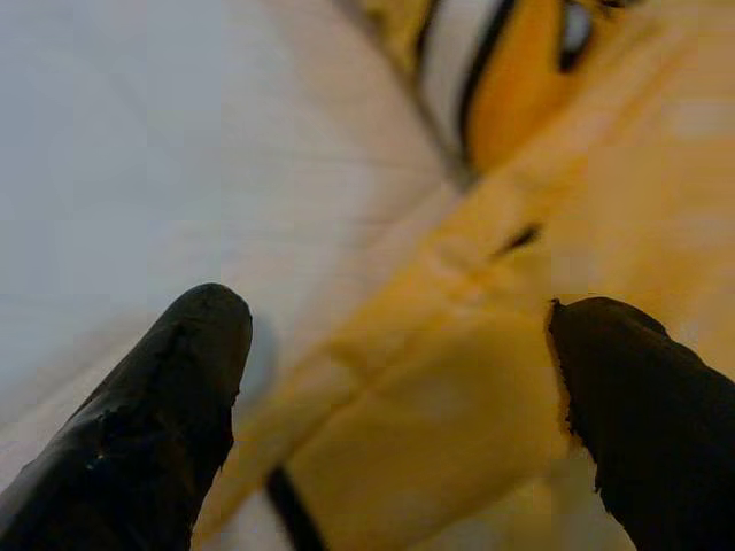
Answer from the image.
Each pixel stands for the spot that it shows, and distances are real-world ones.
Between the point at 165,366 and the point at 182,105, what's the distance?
Approximately 10.6 cm.
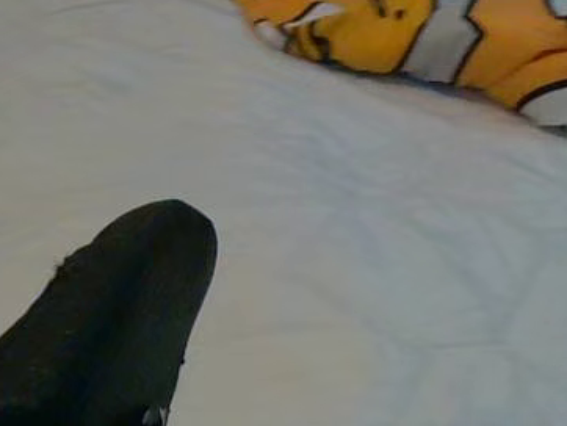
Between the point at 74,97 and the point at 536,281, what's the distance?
Approximately 35.5 cm.
